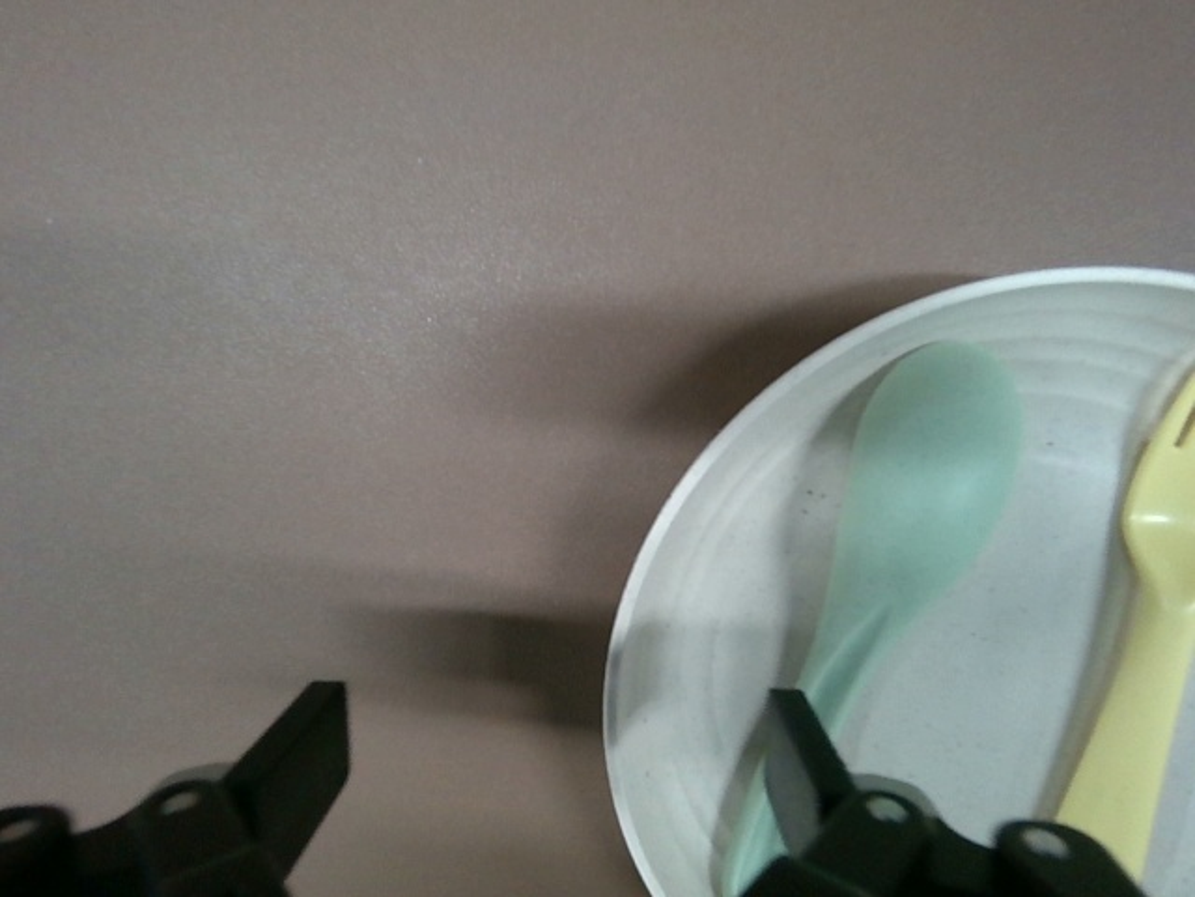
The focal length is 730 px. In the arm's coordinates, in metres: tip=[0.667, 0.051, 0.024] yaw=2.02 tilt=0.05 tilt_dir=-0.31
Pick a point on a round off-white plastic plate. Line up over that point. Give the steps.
Round off-white plastic plate: at (973, 714)
Where the gripper would land: (567, 680)
Gap right in the picture ≈ 0.106 m
Gap up in the picture ≈ -0.009 m
Picture right, in the arm's axes = (cos(yaw), sin(yaw)) = (cos(2.02), sin(2.02)) = (-0.434, 0.901)
Picture up, in the arm's axes = (-sin(yaw), cos(yaw)) = (-0.901, -0.434)
Move = gap right * picture right + gap up * picture up = 0.106 * (-0.434, 0.901) + (-0.009) * (-0.901, -0.434) = (-0.038, 0.099) m
Goal = tip + move = (0.667, 0.051) + (-0.038, 0.099) = (0.629, 0.150) m
Length of the move = sqrt((-0.038)^2 + 0.099^2) = 0.106 m
Already lined up (within 0.02 m)? 0.106 >= 0.02, so no
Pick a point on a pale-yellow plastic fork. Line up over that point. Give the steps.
Pale-yellow plastic fork: at (1113, 793)
Where the gripper would land: (567, 680)
Gap right in the picture ≈ 0.137 m
Gap up in the picture ≈ -0.026 m
Picture right, in the arm's axes = (cos(yaw), sin(yaw)) = (cos(2.02), sin(2.02)) = (-0.434, 0.901)
Picture up, in the arm's axes = (-sin(yaw), cos(yaw)) = (-0.901, -0.434)
Move = gap right * picture right + gap up * picture up = 0.137 * (-0.434, 0.901) + (-0.026) * (-0.901, -0.434) = (-0.036, 0.135) m
Goal = tip + move = (0.667, 0.051) + (-0.036, 0.135) = (0.631, 0.186) m
Length of the move = sqrt((-0.036)^2 + 0.135^2) = 0.140 m
Already lined up (within 0.02 m)? 0.140 >= 0.02, so no
